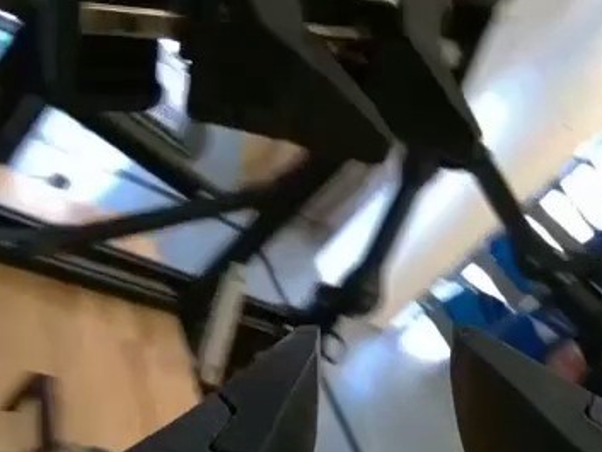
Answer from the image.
1. Looking at this photo, is pixel column 154, row 377 or pixel column 329, row 63 farther from where the picture was taken?
pixel column 154, row 377
2. pixel column 94, row 103 vs pixel column 11, row 200, which is further away
pixel column 11, row 200
3. how far away is pixel column 416, row 449 from pixel column 11, row 200
275.6 centimetres
4. Pixel column 567, row 422 or pixel column 120, row 268: which one is farther away from the camera?
pixel column 120, row 268
5. What is the depth value of pixel column 416, row 449?
291.3 centimetres
